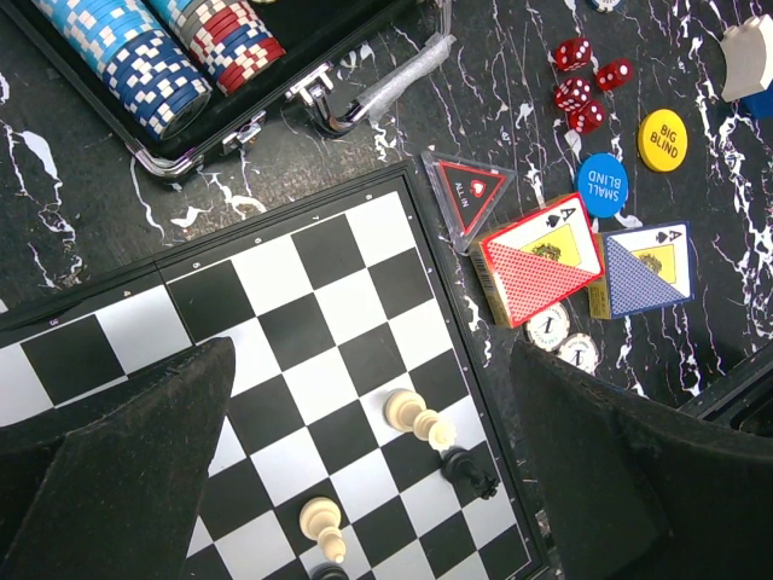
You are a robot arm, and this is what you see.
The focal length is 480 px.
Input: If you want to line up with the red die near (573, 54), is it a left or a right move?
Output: right
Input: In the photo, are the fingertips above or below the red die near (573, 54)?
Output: below
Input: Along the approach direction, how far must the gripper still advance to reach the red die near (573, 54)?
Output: 266 millimeters
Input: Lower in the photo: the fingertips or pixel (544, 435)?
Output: pixel (544, 435)
